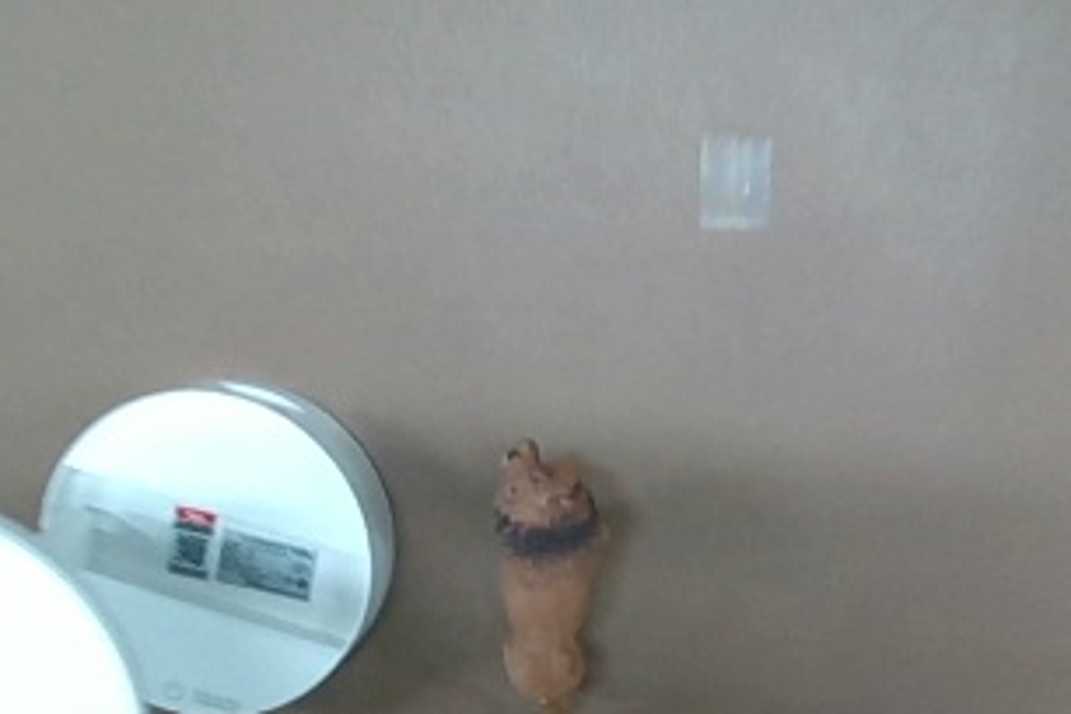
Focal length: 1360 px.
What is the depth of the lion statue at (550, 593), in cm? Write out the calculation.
Real span ≈ 3.3 cm
Opposite edges: (503, 597), (597, 590)
Span in the image = √((597 - 503)² + (597 - 590)²) = 94 px
Depth = focal length · real span / span in the image = 1360 · 3.3 / 94 = 47.7 cm
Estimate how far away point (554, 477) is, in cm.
43.1
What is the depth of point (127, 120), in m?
0.472
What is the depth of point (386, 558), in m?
0.490
